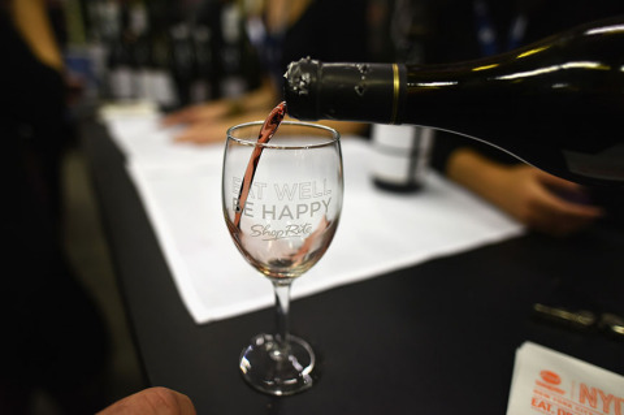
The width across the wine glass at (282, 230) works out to seven centimetres.
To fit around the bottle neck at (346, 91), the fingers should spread three centimetres.
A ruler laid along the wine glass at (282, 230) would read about seventeen centimetres.
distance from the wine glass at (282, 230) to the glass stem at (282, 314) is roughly seven centimetres
